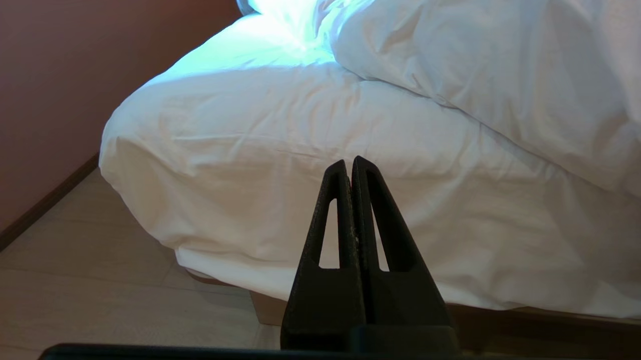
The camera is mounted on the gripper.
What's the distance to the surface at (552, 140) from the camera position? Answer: 12.8 in.
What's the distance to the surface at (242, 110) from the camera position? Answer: 17.6 in.
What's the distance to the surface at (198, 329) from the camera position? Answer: 31.2 in.
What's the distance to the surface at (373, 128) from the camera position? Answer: 16.1 in.
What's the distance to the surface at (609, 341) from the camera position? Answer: 23.3 in.
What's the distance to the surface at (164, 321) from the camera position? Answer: 31.9 in.
